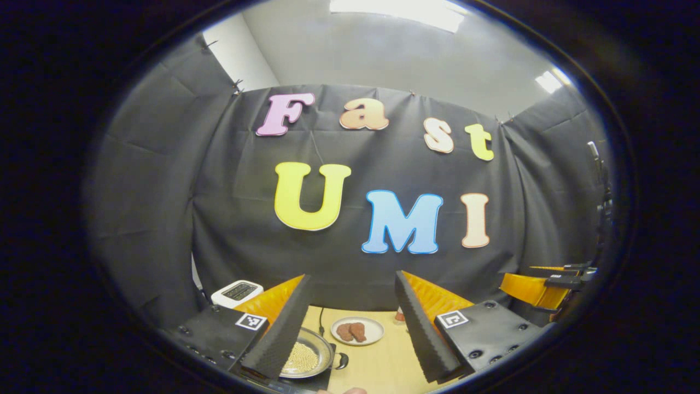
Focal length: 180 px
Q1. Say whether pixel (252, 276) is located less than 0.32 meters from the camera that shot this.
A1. nope

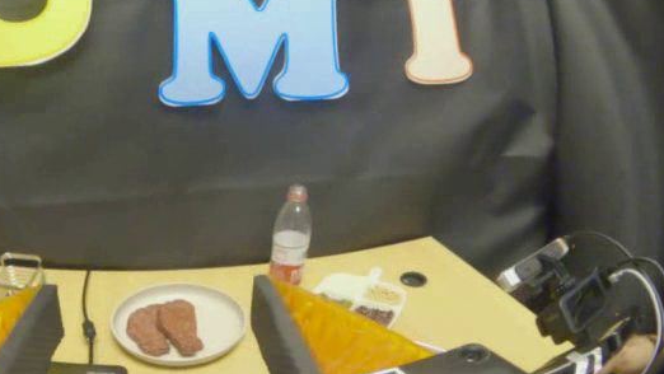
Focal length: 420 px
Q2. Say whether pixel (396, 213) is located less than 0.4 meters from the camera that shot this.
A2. nope

